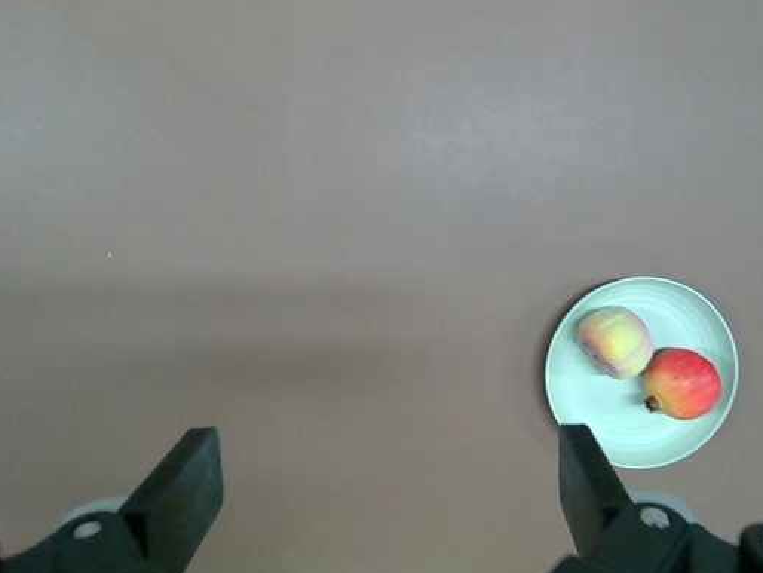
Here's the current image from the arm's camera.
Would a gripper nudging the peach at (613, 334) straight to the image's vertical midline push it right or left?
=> left
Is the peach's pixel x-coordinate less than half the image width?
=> no
